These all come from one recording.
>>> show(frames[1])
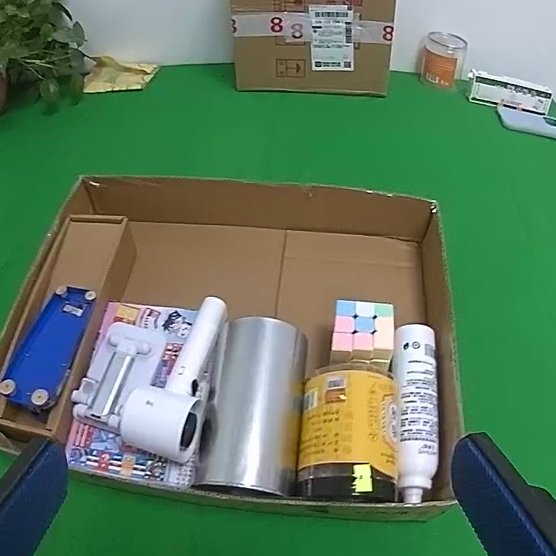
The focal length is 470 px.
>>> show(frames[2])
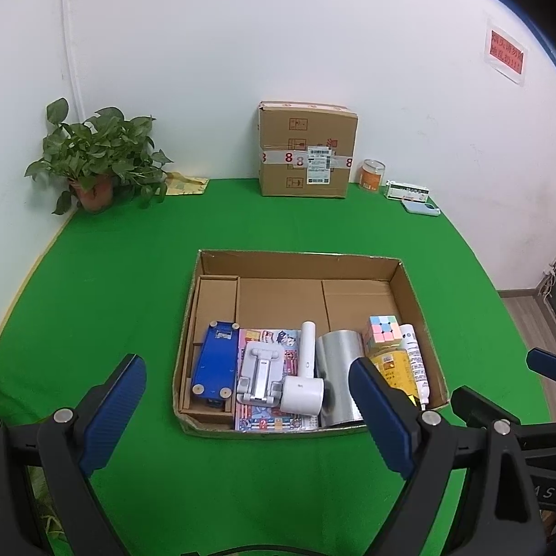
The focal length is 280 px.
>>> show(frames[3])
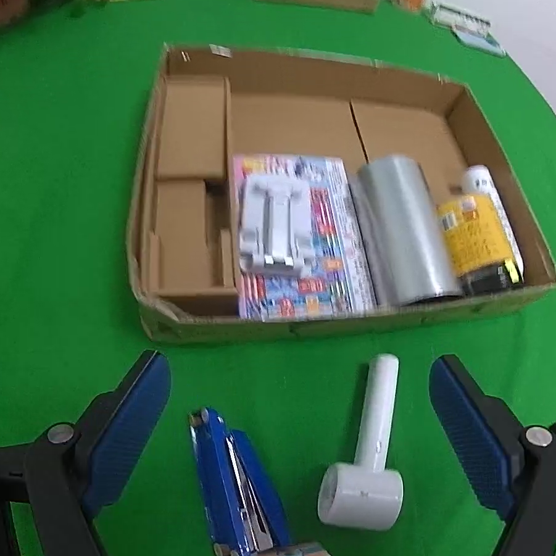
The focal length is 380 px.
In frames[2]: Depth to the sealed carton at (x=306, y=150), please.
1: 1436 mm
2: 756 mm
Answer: 2
